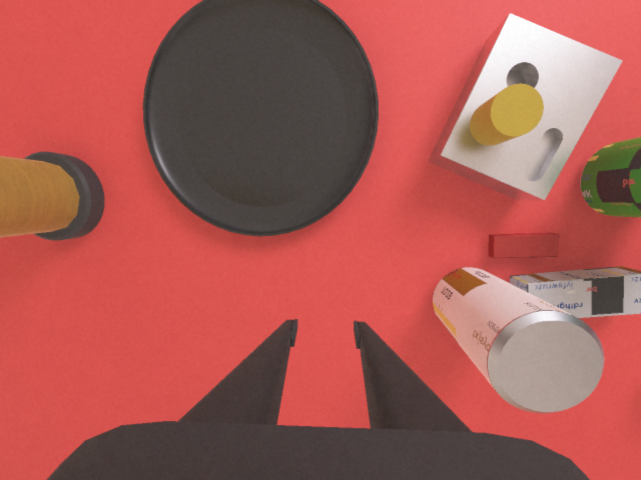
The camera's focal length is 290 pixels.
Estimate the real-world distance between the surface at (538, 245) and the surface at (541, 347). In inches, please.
5

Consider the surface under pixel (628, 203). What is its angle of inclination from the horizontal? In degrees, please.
90

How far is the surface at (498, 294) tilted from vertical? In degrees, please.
0

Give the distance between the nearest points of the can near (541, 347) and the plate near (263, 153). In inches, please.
5

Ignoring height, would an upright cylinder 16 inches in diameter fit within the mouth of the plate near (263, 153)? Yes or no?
No

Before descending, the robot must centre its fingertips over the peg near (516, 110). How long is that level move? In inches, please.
7

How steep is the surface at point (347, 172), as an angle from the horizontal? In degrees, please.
23

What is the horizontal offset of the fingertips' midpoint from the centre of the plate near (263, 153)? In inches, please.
6

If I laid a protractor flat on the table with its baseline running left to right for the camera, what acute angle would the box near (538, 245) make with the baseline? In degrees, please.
2

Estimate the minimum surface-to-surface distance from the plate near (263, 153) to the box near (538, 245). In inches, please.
5

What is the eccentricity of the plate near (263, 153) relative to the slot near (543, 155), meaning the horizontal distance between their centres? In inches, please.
10

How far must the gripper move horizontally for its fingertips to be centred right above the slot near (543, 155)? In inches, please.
7

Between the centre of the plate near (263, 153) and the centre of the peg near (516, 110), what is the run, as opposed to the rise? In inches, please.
8

